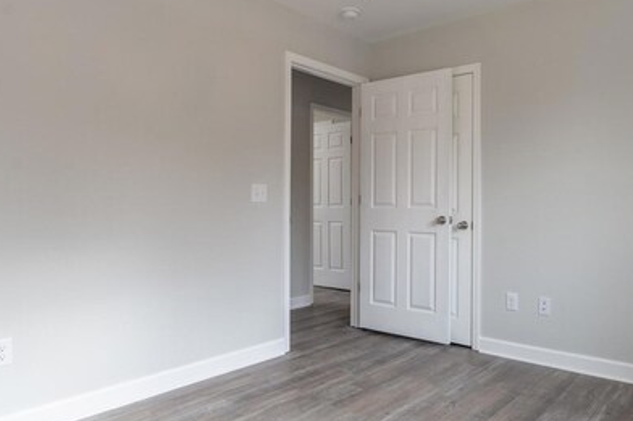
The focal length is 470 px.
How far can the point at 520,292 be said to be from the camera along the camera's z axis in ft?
10.5

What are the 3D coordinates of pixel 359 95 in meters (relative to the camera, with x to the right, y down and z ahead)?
(0.38, -1.00, 4.05)

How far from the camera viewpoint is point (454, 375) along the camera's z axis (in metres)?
2.95

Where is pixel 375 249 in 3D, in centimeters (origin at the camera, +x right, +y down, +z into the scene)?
(51, 32, 394)

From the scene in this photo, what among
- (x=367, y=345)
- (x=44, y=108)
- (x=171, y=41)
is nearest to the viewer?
(x=44, y=108)

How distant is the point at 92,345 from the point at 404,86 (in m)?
2.76

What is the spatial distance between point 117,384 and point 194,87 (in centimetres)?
172

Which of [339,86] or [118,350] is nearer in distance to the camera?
[118,350]

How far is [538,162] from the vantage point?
10.2 feet

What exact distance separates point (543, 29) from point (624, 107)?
772 mm

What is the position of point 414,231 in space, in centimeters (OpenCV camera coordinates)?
(79, 16, 370)

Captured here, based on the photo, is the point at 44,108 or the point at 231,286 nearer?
the point at 44,108

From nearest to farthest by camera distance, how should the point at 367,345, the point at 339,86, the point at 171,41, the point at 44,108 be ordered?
the point at 44,108
the point at 171,41
the point at 367,345
the point at 339,86

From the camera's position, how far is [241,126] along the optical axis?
10.4 feet

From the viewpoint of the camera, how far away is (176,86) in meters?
2.86

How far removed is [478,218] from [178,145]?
212 centimetres

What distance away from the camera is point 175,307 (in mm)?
2898

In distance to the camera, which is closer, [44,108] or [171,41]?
[44,108]

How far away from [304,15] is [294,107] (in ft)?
4.45

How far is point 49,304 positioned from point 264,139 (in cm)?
159

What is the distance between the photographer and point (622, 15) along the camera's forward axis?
8.89 ft

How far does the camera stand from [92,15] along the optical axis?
2.52 meters

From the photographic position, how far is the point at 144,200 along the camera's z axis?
2734mm
